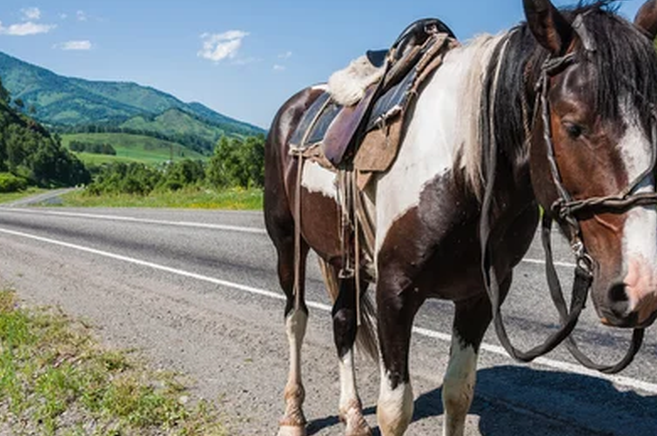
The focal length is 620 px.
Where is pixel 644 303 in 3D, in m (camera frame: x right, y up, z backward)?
(1.00, -0.27, -1.95)

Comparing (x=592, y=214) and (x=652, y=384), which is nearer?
(x=592, y=214)

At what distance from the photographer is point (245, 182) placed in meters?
43.4

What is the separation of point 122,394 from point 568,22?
3.98m

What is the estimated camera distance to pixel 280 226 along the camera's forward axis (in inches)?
191

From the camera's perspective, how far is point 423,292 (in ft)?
9.43

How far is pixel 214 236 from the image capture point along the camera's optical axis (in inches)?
569

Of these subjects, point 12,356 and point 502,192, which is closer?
point 502,192

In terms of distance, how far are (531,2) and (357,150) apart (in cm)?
123

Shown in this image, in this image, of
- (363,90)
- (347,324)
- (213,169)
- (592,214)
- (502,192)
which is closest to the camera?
(592,214)

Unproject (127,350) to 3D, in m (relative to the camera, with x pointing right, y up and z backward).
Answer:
(-1.98, -1.31, -6.00)

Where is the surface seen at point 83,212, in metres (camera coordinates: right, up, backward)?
(-10.47, 0.21, -26.26)

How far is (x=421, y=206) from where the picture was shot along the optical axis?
110 inches

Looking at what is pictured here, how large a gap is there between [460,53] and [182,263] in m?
8.76

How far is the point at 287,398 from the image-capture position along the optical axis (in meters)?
4.38

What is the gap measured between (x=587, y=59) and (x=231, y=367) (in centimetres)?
426

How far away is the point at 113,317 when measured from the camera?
7.41 meters

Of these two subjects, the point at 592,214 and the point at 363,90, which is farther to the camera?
the point at 363,90

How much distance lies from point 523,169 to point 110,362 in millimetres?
4394

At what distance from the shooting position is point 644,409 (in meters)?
4.27

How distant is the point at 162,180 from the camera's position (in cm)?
7912

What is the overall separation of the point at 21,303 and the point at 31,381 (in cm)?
327

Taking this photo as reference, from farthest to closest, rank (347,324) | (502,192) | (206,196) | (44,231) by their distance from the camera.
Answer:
(206,196) > (44,231) > (347,324) > (502,192)
